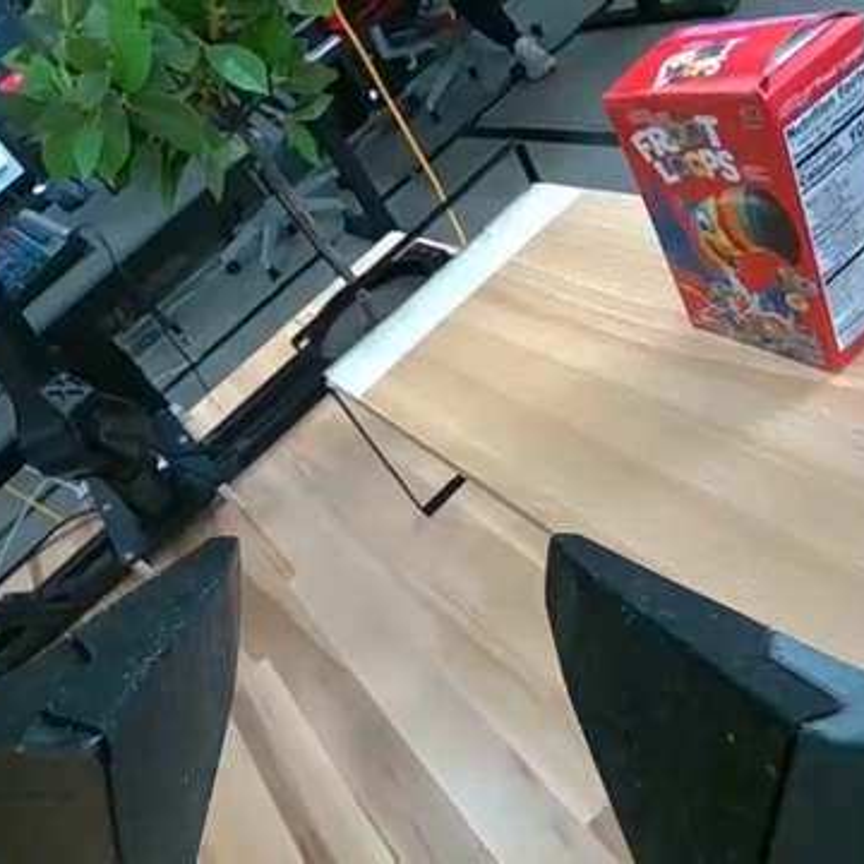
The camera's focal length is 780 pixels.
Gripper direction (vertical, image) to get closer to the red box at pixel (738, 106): up.
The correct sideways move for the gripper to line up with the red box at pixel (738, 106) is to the right.
